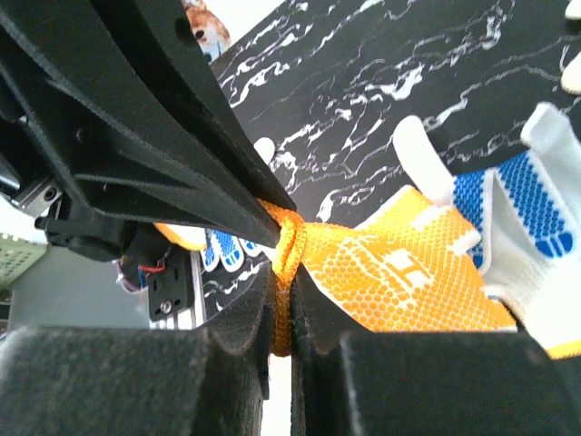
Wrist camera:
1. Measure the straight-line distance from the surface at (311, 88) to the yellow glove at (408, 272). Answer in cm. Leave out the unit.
29.0
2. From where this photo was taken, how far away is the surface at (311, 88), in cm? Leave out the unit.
40.7
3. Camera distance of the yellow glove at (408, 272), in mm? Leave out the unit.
182
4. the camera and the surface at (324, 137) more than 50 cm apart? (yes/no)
No
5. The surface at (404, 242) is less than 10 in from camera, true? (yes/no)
Yes
